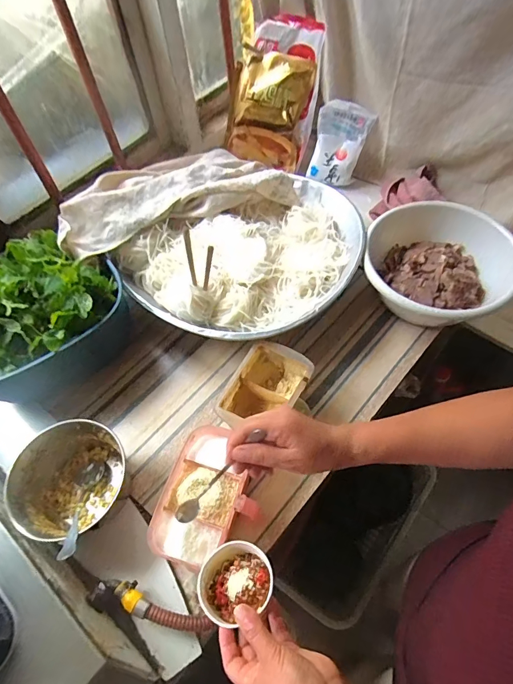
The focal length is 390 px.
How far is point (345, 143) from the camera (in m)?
0.81
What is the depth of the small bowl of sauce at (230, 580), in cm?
44.3
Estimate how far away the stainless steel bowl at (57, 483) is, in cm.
54.8
